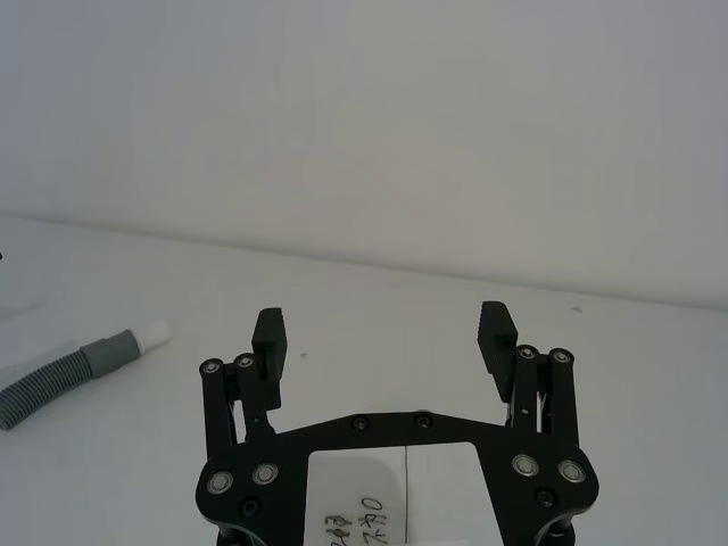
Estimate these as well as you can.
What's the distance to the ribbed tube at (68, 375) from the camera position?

32.8 cm

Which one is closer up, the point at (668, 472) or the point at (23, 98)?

the point at (668, 472)

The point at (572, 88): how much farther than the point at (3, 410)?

9.5 cm

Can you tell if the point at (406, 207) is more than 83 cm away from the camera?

nope

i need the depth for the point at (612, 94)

39.2 cm

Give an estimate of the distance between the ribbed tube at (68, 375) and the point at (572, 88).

47.5 cm

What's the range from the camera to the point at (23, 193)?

55.2 cm

